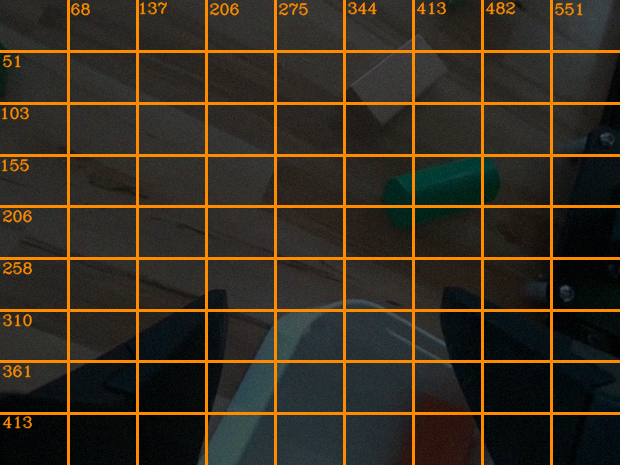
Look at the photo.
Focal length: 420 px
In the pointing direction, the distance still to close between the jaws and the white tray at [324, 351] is 10 centimeters.
